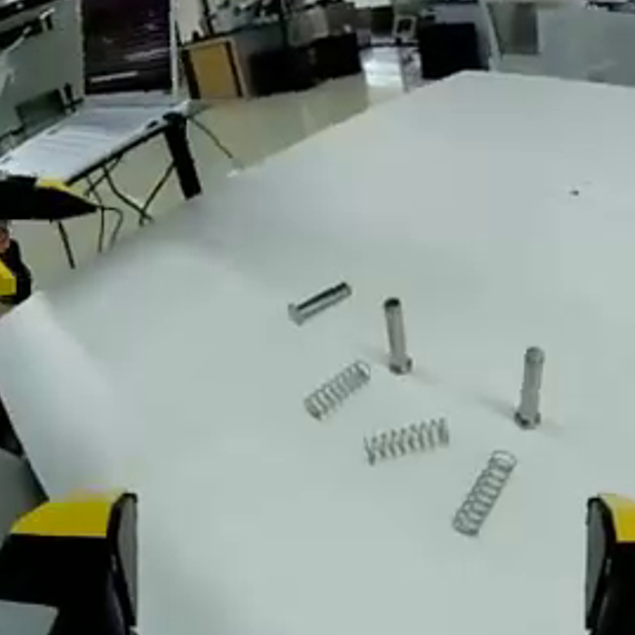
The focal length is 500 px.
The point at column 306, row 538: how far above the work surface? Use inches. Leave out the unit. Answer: 0.0
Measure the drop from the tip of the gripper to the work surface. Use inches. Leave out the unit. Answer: 5.1
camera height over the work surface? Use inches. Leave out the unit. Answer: 9.9
